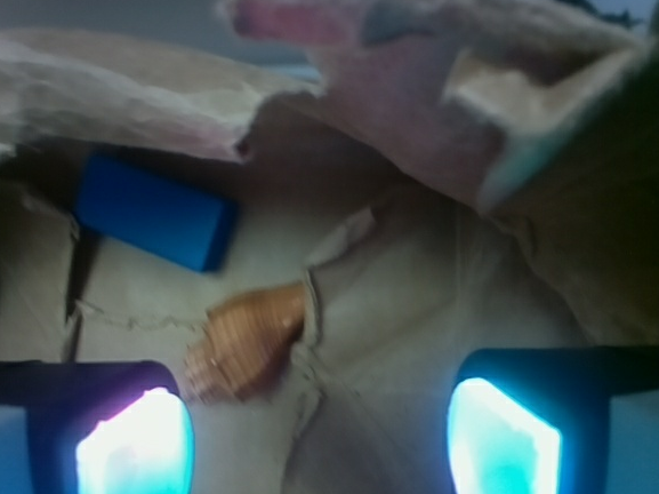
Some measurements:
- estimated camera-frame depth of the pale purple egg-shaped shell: not in this picture
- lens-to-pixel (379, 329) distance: 14 cm
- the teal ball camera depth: teal ball not visible
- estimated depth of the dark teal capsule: not found
